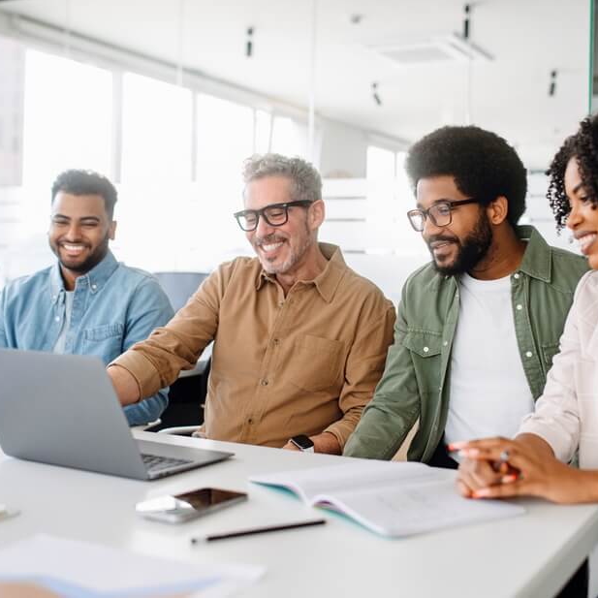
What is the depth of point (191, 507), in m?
1.124
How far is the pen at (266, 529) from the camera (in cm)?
103.1
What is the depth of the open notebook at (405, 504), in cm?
117.0
